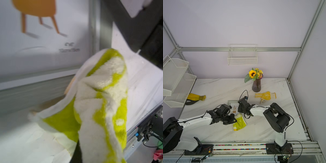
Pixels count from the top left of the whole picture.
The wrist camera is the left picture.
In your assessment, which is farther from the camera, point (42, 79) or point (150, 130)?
point (150, 130)

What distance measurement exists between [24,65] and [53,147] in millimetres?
105

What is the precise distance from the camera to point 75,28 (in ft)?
0.314

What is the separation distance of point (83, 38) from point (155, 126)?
0.394m

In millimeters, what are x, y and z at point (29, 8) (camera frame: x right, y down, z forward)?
(-40, -54, 76)

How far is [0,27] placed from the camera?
7.2 cm

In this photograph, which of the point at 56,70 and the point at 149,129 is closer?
the point at 56,70

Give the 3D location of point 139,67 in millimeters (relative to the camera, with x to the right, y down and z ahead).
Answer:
(130, -29, 190)

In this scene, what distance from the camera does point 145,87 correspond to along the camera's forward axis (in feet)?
0.766

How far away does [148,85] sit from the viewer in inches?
9.39

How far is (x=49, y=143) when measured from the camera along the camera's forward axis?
123 mm

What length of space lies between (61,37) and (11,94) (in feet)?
0.215

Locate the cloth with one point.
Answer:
(104, 98)

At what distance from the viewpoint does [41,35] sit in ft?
0.279

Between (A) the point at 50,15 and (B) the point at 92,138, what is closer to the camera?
(B) the point at 92,138

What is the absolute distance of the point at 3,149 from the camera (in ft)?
0.324

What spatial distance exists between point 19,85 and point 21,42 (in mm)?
35

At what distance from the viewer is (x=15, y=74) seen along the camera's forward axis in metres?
0.085
